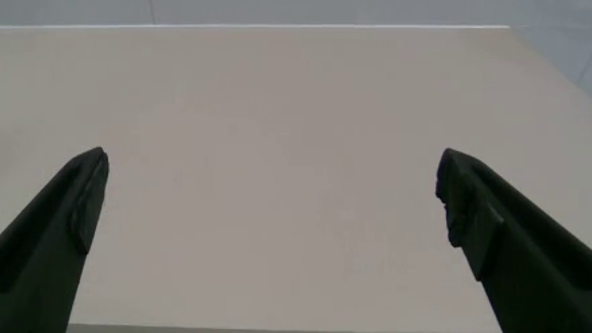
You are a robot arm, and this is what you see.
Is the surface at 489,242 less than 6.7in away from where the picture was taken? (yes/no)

Yes.

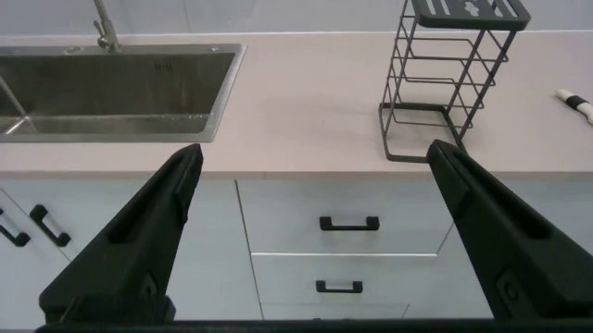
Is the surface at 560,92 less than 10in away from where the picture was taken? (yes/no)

No.

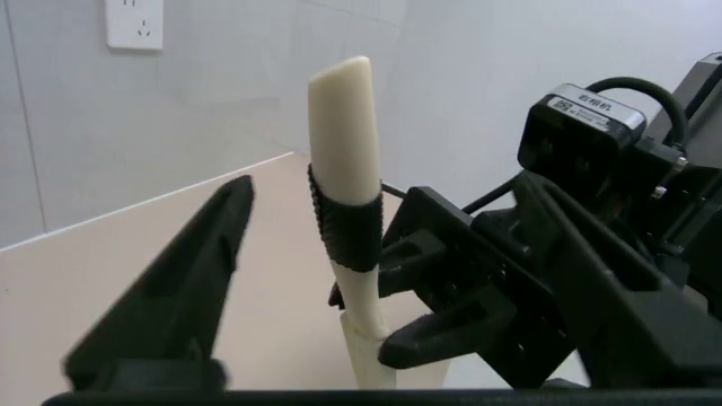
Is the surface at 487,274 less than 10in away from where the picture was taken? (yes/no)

Yes.

